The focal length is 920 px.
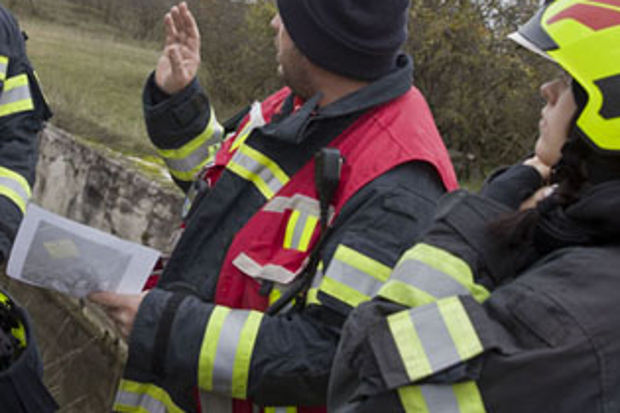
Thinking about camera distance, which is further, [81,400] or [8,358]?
[81,400]

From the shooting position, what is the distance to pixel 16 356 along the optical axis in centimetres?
251

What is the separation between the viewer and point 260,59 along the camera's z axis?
1570 centimetres

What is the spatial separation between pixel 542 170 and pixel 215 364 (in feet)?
2.69

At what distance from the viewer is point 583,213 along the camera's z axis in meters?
1.55

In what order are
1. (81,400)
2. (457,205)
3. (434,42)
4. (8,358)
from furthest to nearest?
1. (434,42)
2. (81,400)
3. (8,358)
4. (457,205)

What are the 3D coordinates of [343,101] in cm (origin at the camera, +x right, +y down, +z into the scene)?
(8, -25, 221)

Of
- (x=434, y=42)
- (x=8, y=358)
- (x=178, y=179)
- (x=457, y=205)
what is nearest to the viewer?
(x=457, y=205)

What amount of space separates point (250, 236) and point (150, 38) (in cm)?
2754

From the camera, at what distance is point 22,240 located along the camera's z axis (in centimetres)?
218

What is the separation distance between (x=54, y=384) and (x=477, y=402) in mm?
5386

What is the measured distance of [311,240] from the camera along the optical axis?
7.06ft

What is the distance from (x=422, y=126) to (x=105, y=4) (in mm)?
32402

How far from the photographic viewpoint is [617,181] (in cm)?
155

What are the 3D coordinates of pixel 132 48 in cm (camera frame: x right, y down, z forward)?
(-495, -444, 2521)

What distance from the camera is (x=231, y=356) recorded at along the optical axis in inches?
81.0

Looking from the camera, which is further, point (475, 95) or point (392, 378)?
point (475, 95)

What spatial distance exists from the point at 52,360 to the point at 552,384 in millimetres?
6174

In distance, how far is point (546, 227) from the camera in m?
1.63

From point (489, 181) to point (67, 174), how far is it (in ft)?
25.2

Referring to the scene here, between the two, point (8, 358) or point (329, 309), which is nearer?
point (329, 309)

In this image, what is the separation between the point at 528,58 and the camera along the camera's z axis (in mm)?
11857

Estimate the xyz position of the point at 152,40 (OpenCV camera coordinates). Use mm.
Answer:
(-4957, -5252, 28490)
